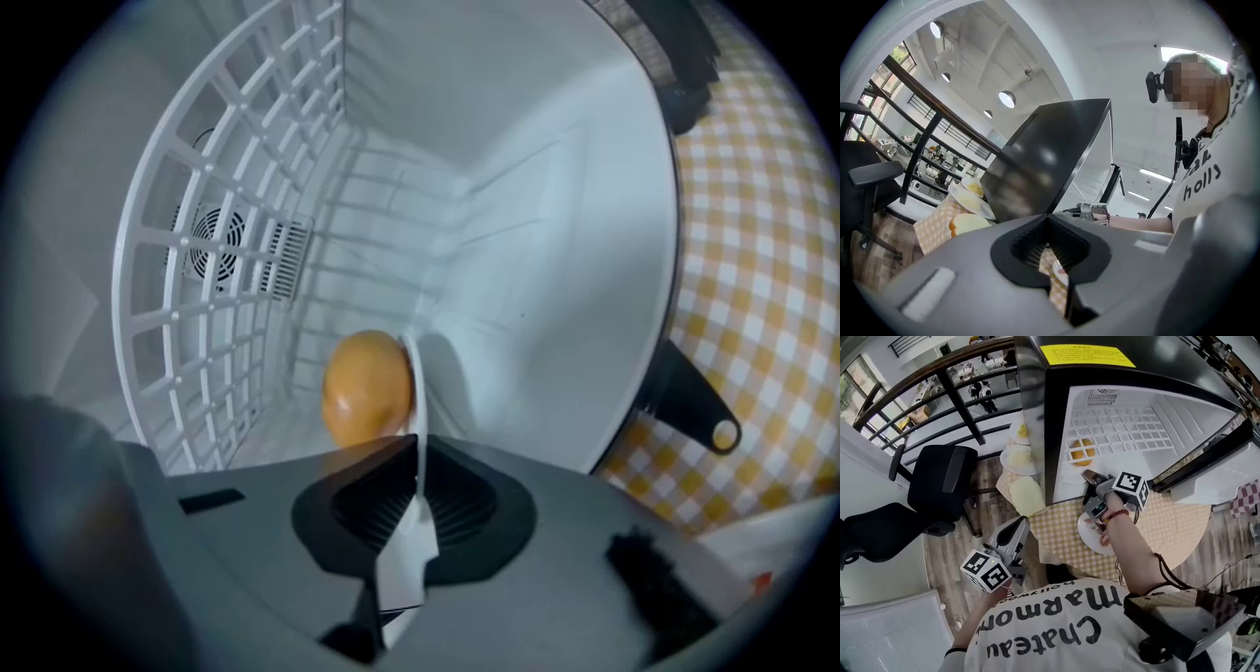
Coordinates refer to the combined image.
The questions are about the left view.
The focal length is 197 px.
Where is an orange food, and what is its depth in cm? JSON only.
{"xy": [365, 385], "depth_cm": 9.8}
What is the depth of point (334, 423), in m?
0.099
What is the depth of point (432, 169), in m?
0.184
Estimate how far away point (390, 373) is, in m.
0.105
